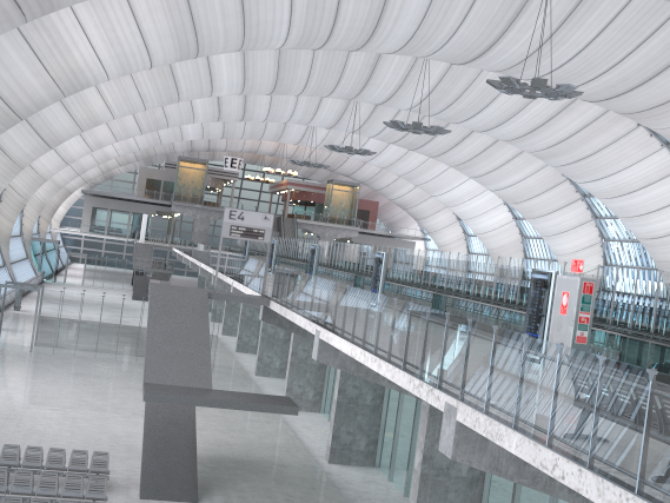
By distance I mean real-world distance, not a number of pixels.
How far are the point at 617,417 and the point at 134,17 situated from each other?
37.3 meters

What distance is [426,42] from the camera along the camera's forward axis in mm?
49059

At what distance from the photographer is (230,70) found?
207 feet

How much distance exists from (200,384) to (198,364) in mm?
1025

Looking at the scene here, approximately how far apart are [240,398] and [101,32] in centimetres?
2343

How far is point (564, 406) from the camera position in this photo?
1019 centimetres

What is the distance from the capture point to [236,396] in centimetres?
2529

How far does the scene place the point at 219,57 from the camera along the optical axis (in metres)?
61.6

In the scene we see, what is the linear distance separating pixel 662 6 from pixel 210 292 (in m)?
25.0

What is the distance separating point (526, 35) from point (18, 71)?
22096 mm

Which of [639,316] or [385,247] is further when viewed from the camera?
[385,247]

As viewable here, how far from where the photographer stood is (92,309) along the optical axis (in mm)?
51085

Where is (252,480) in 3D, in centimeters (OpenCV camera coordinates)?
(-230, 642, 2949)

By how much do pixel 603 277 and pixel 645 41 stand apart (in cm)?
2616

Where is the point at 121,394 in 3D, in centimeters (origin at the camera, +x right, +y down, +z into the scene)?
(-835, 561, 4161)

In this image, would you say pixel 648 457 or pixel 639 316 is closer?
pixel 648 457

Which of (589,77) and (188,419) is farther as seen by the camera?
(589,77)

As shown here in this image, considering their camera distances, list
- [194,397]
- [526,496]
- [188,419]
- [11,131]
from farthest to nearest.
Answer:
1. [11,131]
2. [188,419]
3. [194,397]
4. [526,496]

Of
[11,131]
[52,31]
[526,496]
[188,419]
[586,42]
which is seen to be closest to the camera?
[526,496]

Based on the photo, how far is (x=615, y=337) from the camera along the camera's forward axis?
63.7 feet

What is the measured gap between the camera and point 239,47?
48960 millimetres

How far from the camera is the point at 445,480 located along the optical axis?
2387 centimetres

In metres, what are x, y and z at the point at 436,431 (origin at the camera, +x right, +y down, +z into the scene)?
(2.33, 4.13, 23.81)
